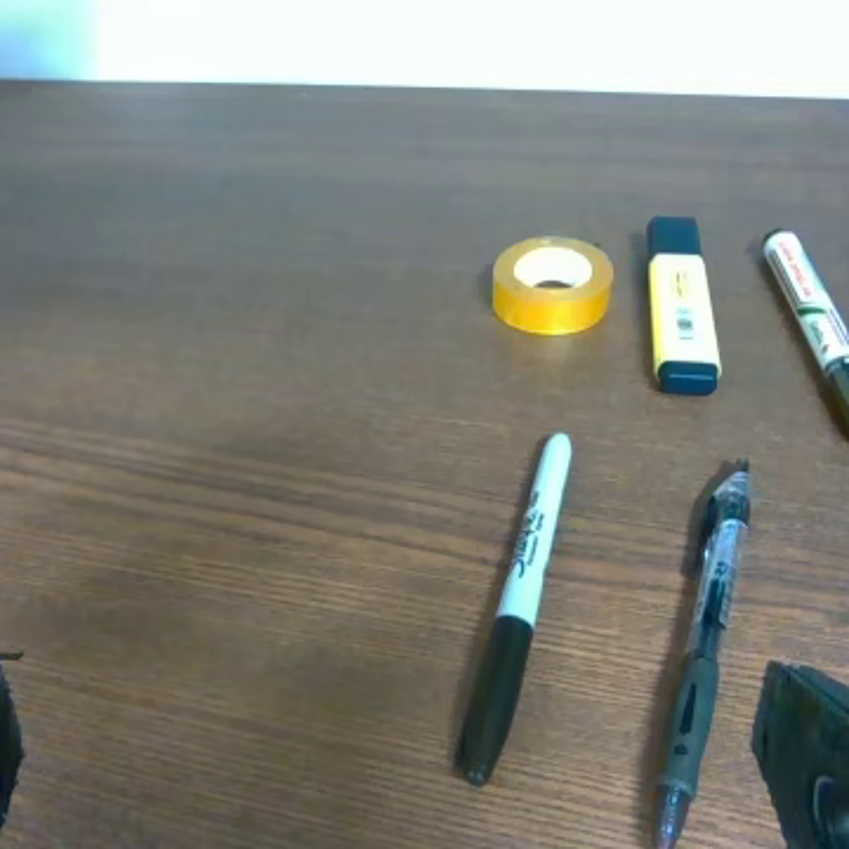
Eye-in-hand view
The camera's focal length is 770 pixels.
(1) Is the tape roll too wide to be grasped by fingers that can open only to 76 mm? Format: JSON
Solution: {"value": false}
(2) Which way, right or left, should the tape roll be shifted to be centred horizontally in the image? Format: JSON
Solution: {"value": "left"}
